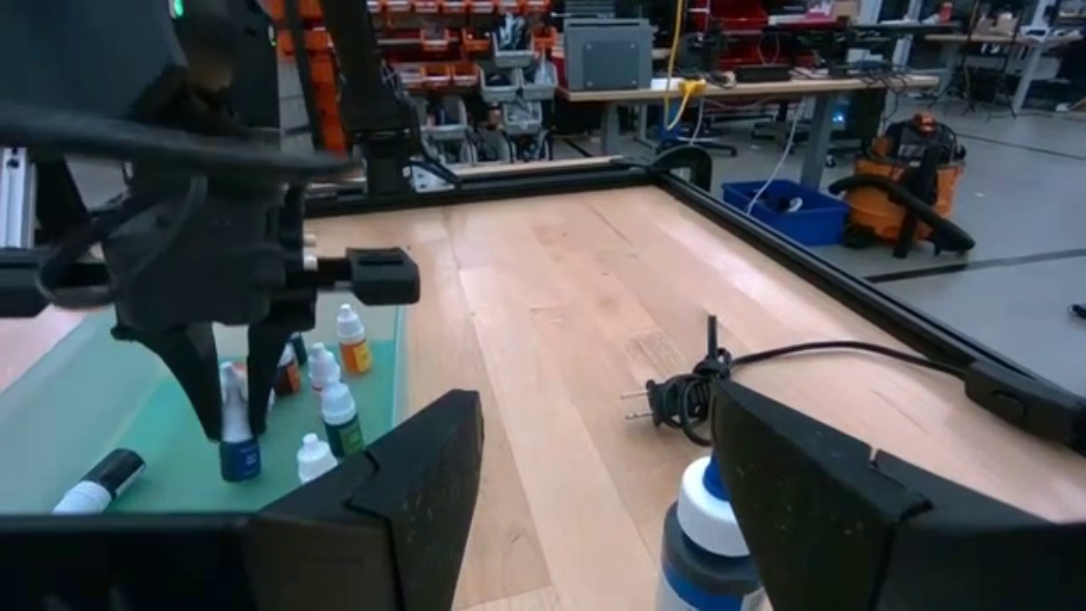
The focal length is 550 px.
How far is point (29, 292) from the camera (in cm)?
21.1
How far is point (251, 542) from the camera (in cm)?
3.6
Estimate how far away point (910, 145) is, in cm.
226.0
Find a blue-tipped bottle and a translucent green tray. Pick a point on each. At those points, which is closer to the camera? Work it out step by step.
Blue-tipped bottle: pixel (240, 447), depth ≈ 28.2 cm
Translucent green tray: pixel (95, 401), depth ≈ 33.0 cm
Compare the depths: 28.2 < 33.0
Answer: blue-tipped bottle
